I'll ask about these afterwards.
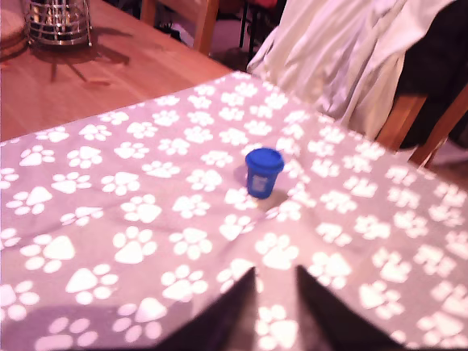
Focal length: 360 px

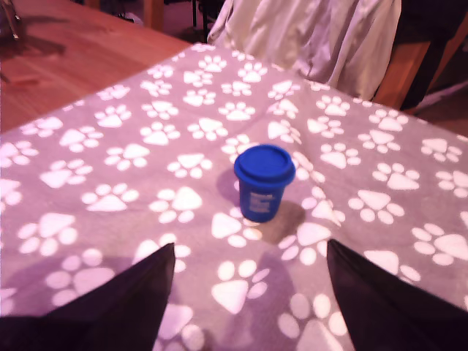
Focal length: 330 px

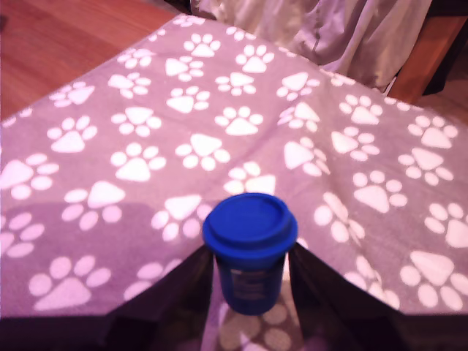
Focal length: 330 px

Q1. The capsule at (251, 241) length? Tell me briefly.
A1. Estimated 4.6 cm.

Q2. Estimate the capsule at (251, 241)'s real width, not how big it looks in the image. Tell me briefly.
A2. My estimate is 3.0 cm.

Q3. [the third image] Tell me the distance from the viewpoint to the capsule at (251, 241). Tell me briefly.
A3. About 10.7 cm from the camera.

